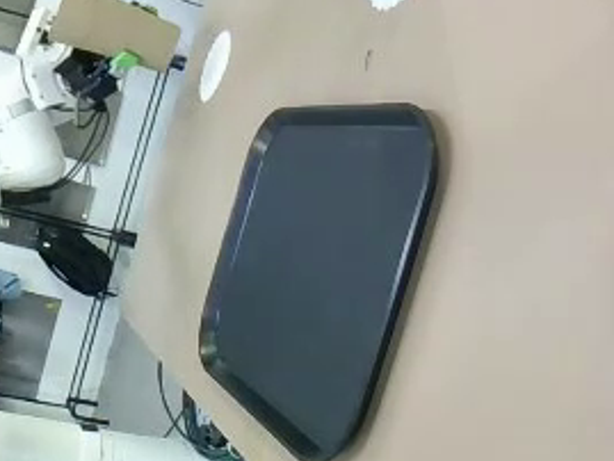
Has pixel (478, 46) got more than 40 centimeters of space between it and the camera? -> yes
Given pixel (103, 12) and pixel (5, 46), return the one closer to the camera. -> pixel (103, 12)
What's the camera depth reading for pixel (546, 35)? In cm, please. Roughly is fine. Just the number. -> 48
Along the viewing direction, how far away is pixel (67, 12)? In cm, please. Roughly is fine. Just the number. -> 102
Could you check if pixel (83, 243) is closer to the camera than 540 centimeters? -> yes
